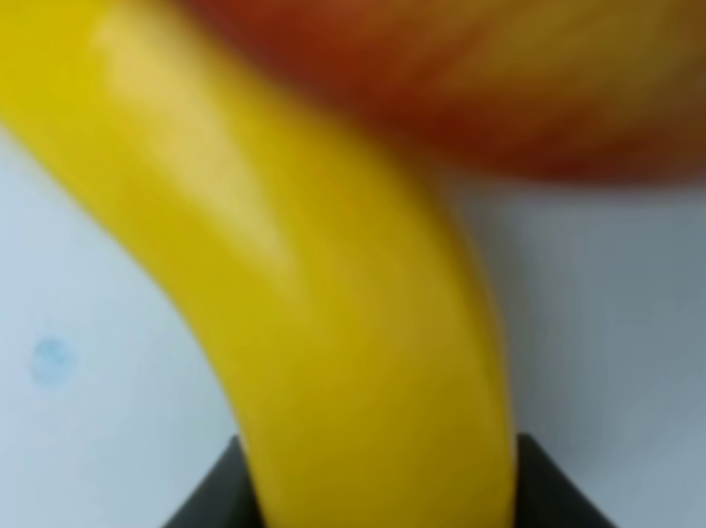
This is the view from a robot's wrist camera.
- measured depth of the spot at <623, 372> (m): 0.136
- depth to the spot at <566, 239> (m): 0.126
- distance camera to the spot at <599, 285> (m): 0.130
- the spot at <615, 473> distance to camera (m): 0.144
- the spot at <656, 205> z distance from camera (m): 0.125
